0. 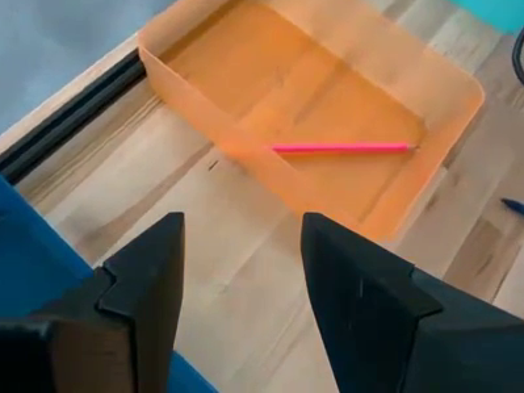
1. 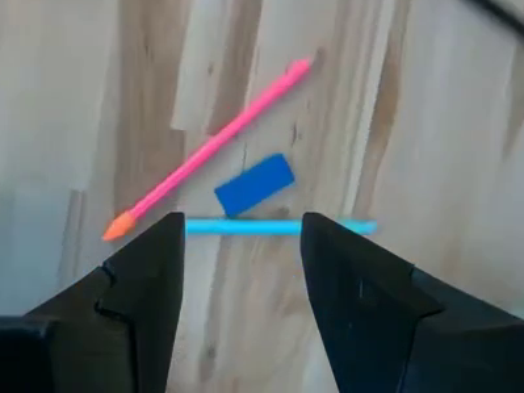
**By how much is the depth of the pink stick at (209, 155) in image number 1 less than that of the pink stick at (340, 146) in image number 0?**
4.8 in.

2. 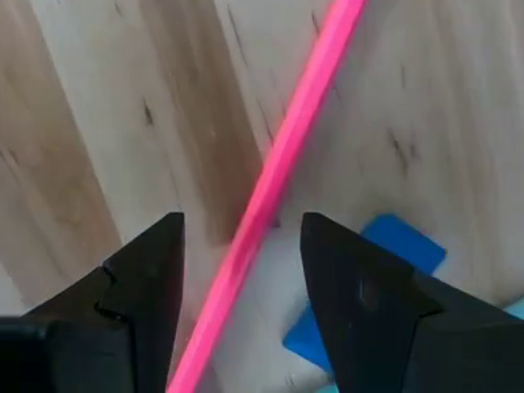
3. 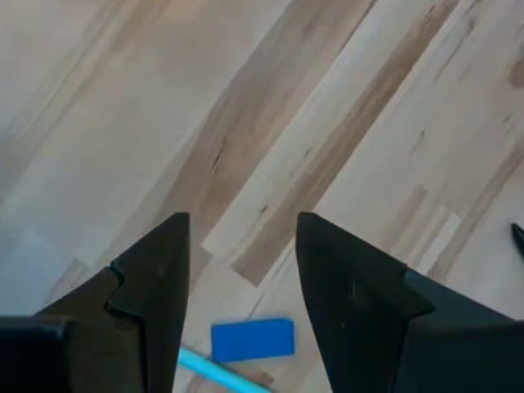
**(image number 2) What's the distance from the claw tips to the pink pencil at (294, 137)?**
1.1 in.

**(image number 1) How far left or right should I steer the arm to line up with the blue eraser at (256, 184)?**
Right: 0.7 in.

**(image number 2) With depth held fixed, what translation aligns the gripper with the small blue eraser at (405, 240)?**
Right: 1.7 in, down: 0.2 in.

